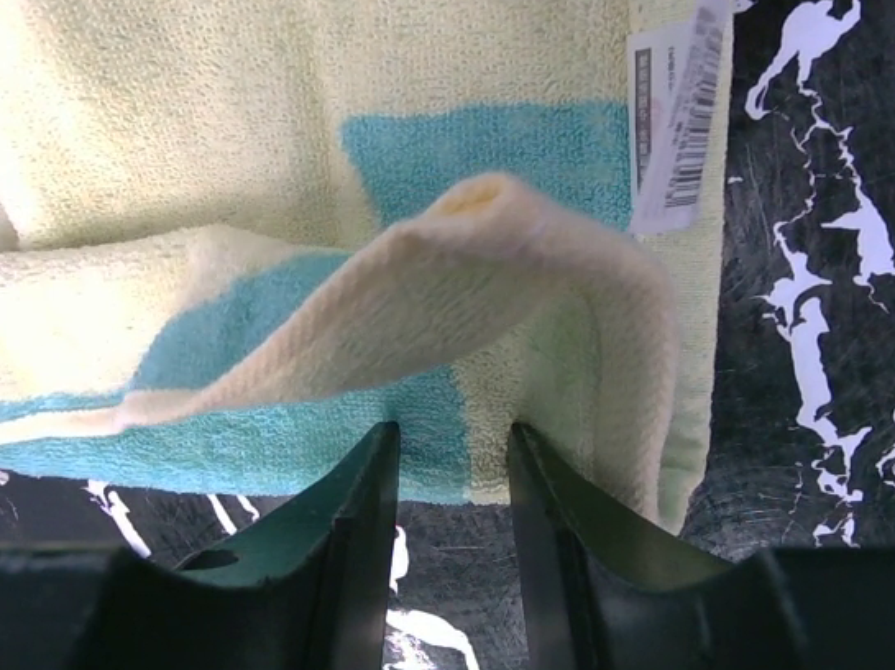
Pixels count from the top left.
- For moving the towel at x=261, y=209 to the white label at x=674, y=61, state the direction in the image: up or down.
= up
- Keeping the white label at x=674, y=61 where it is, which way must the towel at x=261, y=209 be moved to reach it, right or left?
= right
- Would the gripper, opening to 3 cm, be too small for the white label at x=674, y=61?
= No
